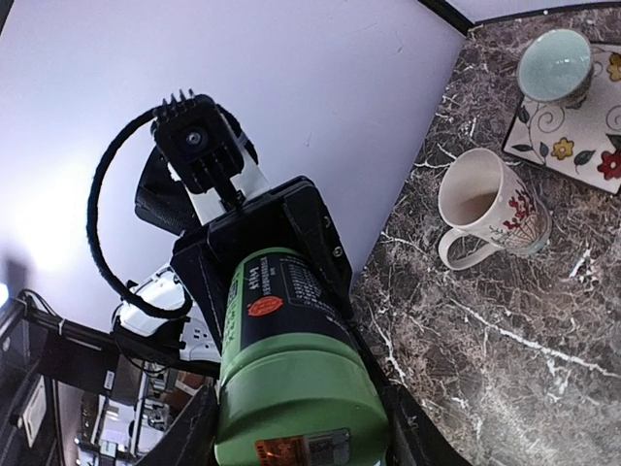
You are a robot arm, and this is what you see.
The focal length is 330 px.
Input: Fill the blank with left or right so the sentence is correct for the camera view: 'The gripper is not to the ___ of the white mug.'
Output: right
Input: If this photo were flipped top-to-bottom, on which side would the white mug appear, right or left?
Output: right
